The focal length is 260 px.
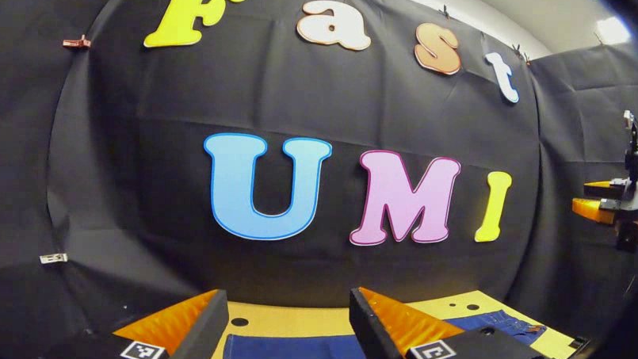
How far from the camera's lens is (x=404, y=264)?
29.16 inches

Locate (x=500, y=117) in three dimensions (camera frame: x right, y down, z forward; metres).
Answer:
(0.708, -0.263, 0.766)

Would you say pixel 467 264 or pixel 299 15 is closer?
pixel 299 15

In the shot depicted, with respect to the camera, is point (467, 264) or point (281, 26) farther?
point (467, 264)

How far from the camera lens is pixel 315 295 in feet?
2.333

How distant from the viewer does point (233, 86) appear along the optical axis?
0.568 m

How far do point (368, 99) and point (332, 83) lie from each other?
0.356ft

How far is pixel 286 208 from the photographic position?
25.11 inches

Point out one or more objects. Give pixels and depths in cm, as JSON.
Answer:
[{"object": "pale wooden table", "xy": [299, 321], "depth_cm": 64.9}]

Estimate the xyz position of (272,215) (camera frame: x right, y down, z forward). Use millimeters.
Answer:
(-118, 106, 631)

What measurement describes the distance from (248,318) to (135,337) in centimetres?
69.8

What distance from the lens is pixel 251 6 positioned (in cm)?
54.3

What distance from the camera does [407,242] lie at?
0.725 m

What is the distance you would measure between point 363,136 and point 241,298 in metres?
0.641

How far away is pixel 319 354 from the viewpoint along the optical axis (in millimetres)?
488

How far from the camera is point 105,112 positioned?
1.605ft

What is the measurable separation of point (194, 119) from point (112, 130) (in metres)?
0.253
